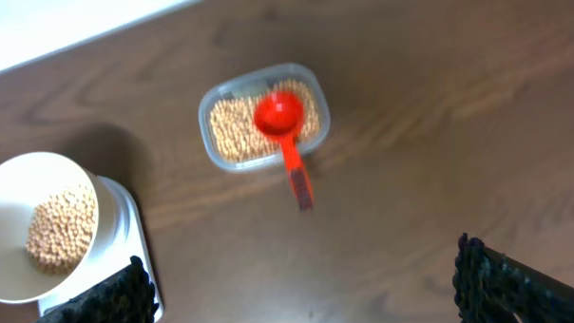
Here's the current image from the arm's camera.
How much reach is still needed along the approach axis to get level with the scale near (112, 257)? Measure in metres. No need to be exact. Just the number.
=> 0.24
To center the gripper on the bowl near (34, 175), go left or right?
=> left
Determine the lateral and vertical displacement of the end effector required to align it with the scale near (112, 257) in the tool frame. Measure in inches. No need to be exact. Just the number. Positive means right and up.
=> [-9, -8]
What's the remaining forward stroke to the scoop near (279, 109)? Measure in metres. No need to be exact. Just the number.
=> 0.32
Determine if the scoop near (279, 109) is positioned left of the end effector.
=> Yes.
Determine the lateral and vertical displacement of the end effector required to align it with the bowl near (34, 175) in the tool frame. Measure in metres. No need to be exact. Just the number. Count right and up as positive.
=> [-0.33, -0.10]
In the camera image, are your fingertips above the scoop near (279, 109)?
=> No.
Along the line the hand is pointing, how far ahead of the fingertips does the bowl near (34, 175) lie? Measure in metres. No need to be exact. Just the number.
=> 0.28
